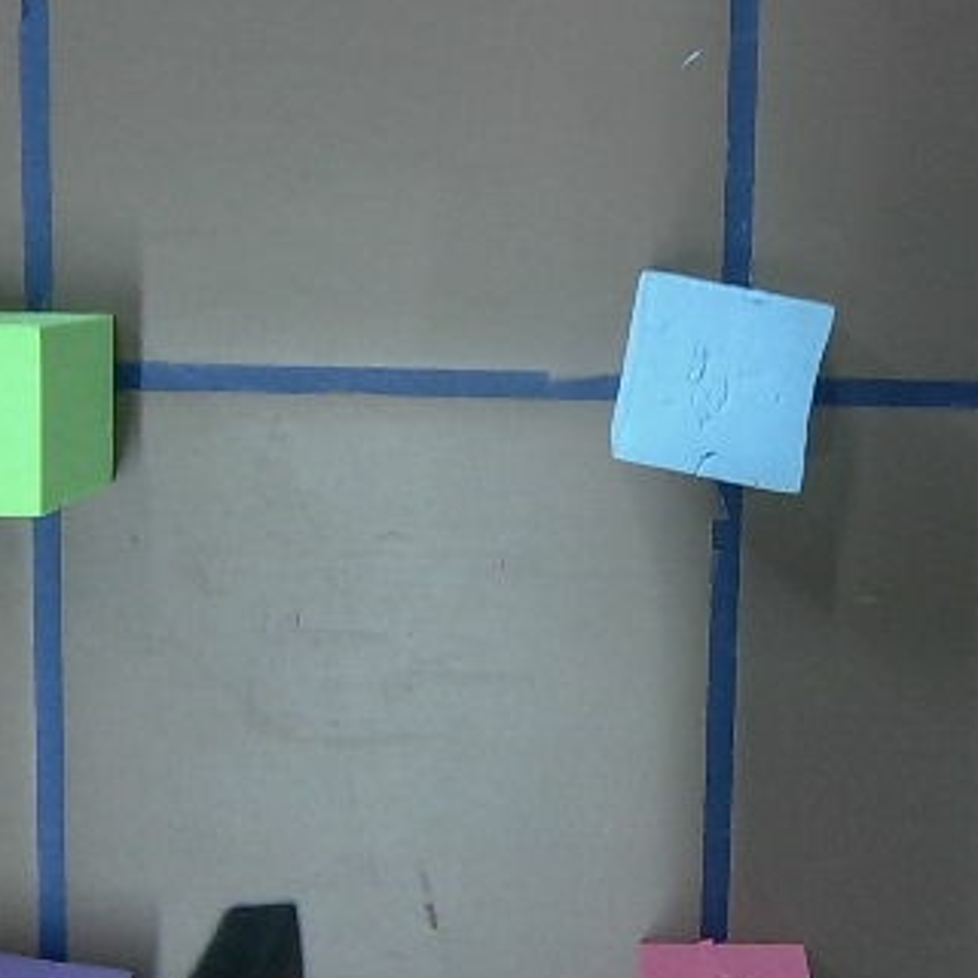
Question: Would the gripper still be short of the resting blue block after advancing 20 in in the direction it points?
A: Yes
B: No
Answer: B

Question: wrist cam says up or down from the tool axis for the resting blue block?
A: down
B: up
Answer: B

